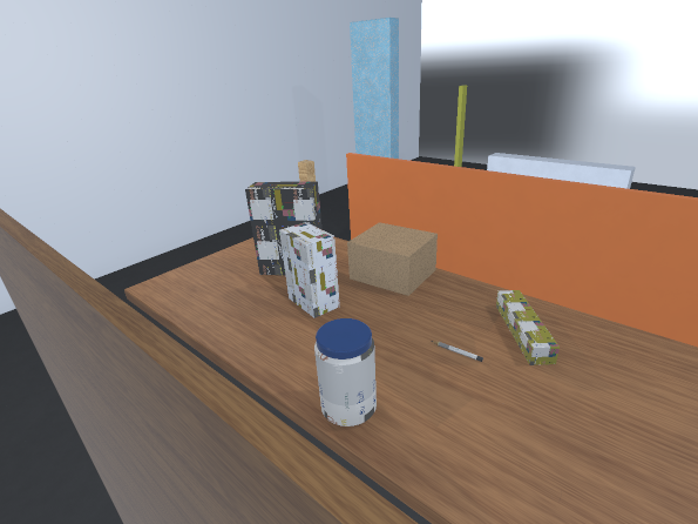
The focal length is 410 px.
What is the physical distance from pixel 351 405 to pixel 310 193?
1.640 ft

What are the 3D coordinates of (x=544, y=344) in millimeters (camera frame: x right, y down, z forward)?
(320, 135, 674)

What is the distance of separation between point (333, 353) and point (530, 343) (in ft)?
1.150

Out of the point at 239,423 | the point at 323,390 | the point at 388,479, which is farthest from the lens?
the point at 323,390

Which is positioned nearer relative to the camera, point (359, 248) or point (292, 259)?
point (292, 259)

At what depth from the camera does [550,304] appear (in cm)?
84.4

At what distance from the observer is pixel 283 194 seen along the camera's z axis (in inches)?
36.48

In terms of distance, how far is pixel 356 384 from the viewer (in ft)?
1.820

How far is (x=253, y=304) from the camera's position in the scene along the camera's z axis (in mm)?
907

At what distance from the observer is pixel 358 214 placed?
1.559 m

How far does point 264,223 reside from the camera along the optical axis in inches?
38.09

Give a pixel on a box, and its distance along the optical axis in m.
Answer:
(278,214), 0.951 m

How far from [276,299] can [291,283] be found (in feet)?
0.219

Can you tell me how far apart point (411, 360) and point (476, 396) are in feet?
0.416

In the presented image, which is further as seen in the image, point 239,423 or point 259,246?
point 259,246

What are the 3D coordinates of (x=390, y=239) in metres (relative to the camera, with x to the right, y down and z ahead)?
(0.094, -0.053, 0.948)

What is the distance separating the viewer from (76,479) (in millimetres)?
1511

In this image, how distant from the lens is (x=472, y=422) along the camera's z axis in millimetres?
588
